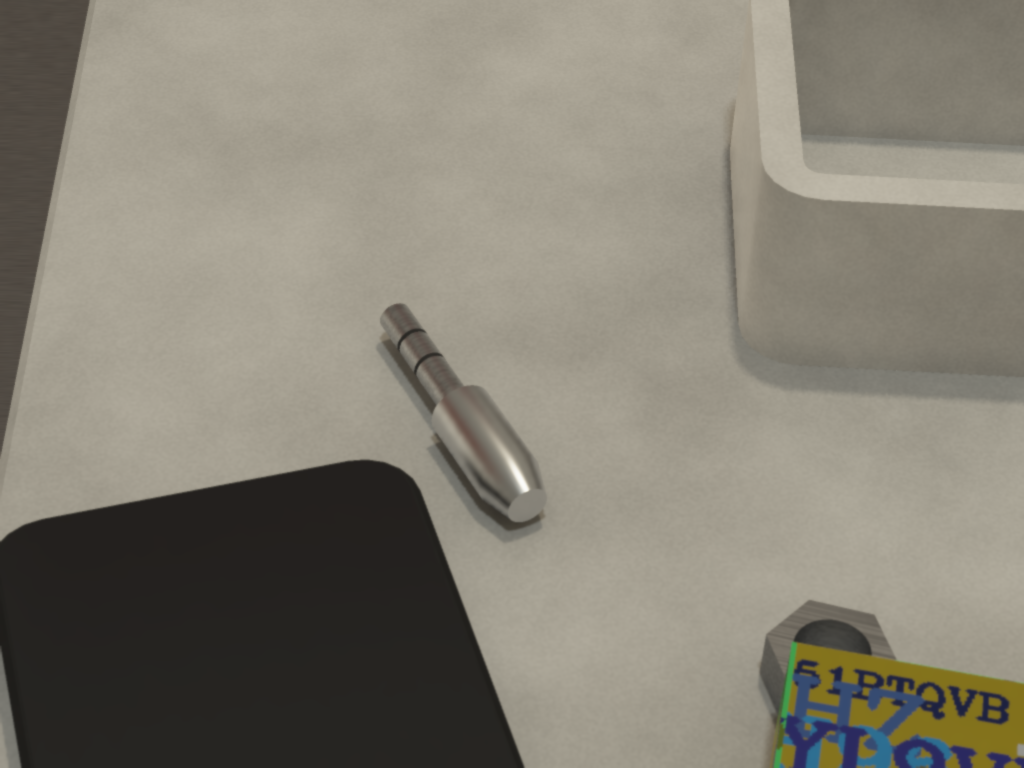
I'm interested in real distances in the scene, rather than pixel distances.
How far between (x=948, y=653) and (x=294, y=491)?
11.7 cm

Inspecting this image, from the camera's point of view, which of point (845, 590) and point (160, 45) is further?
point (160, 45)

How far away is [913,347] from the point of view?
0.417 metres

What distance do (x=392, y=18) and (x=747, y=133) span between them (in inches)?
4.31

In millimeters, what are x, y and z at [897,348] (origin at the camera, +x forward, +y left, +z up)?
(417, -74, 7)

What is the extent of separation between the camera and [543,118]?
477 mm

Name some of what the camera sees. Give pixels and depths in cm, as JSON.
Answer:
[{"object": "plug", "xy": [470, 424], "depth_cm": 39.0}]

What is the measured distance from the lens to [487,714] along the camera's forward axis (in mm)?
346

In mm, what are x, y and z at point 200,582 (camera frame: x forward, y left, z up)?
(364, 53, -34)

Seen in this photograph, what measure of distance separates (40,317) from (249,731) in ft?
0.387

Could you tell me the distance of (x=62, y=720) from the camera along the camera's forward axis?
1.123ft

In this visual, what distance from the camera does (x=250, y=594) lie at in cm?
36.3

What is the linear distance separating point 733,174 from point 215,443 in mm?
130

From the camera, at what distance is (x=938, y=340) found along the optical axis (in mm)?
415

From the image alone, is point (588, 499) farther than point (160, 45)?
No

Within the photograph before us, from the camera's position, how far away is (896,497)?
396 mm

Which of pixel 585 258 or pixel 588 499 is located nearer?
pixel 588 499

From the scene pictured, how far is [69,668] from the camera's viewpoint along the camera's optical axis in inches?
13.78
